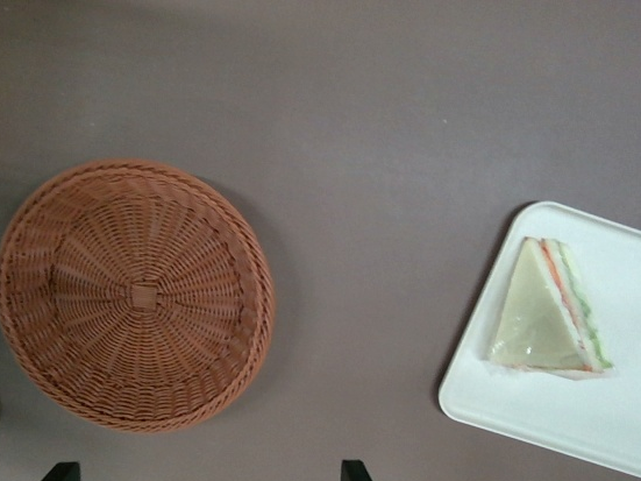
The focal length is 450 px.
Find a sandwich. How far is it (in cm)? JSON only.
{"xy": [548, 312], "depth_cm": 45.3}
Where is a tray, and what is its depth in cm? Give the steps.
Pixel: (504, 409)
Endpoints: (536, 445), (606, 221)
Size in pixels = √((606 − 536)² + (445 − 221)²) = 235 px
Real size ≈ 26.9 cm
Depth = focal length × real size / size in pixels = 450 × 26.9 / 235 = 51.5 cm
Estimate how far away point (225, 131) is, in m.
0.475
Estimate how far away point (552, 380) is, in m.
0.519
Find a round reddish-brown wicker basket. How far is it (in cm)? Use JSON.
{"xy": [135, 294], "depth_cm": 50.4}
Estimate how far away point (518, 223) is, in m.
0.478
